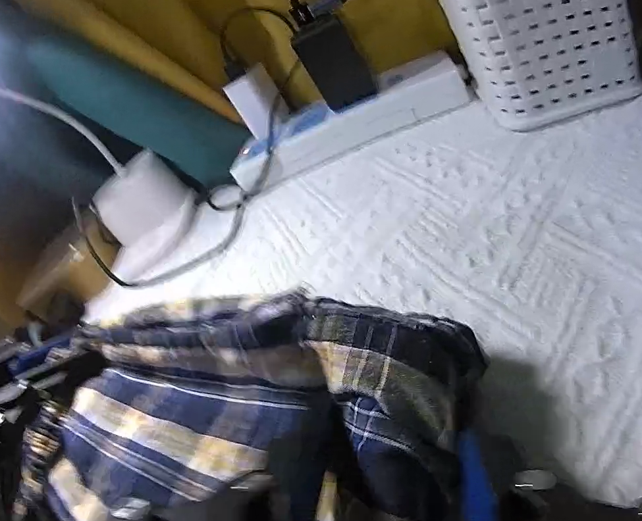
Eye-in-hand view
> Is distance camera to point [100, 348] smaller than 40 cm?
yes
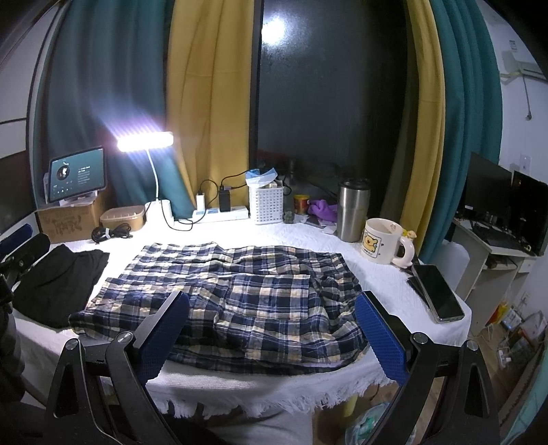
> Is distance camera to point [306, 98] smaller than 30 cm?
no
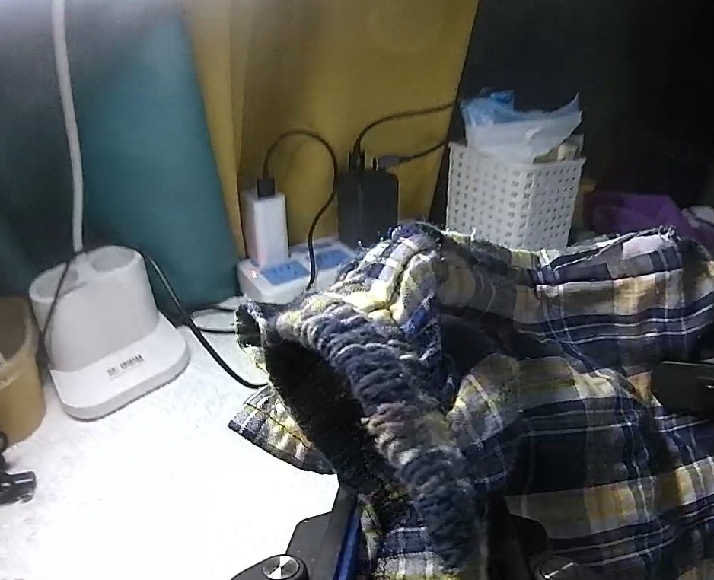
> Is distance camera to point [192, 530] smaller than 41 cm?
yes
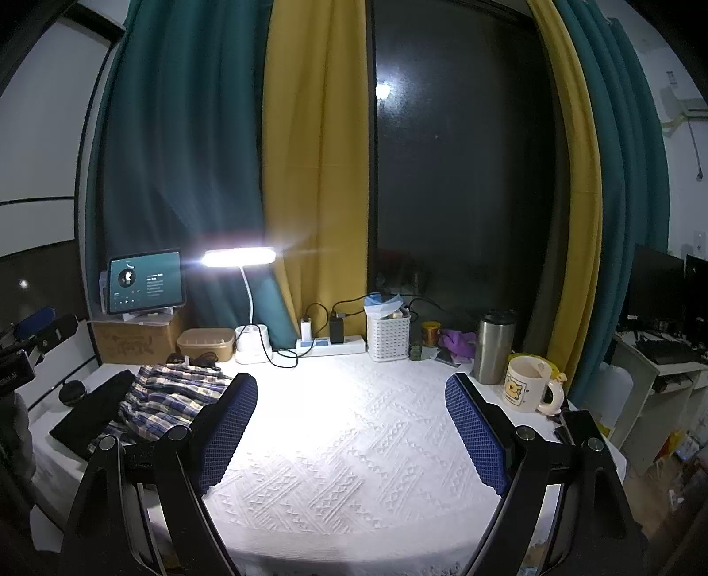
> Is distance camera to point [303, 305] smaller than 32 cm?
no
